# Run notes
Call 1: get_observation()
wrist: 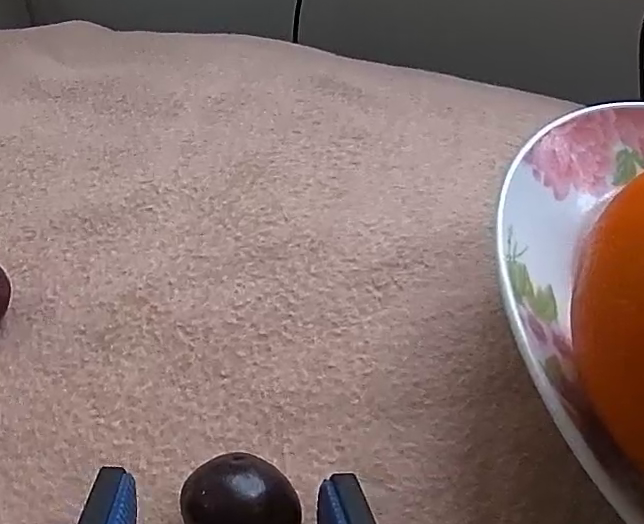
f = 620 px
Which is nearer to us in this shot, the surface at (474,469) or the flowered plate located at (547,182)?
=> the surface at (474,469)
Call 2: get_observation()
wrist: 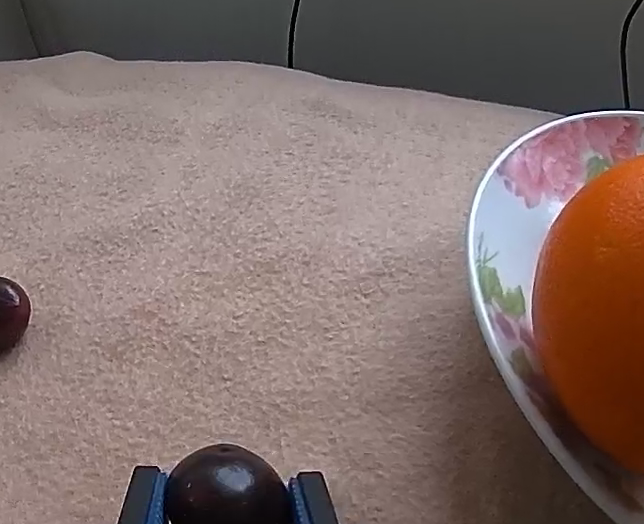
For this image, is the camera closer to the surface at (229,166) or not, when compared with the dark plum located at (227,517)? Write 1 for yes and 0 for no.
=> 0
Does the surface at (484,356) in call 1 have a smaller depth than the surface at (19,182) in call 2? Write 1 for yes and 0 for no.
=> 1
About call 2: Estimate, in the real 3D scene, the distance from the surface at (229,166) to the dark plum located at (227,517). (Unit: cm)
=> 16.3 cm
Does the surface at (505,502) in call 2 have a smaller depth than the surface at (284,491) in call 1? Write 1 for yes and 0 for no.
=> 0
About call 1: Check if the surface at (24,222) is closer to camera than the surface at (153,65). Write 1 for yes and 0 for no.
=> 1
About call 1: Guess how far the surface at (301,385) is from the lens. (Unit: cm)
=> 15.0 cm
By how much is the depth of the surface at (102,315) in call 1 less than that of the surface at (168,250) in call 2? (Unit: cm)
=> 4.3 cm
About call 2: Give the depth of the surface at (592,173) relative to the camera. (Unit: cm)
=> 20.0 cm
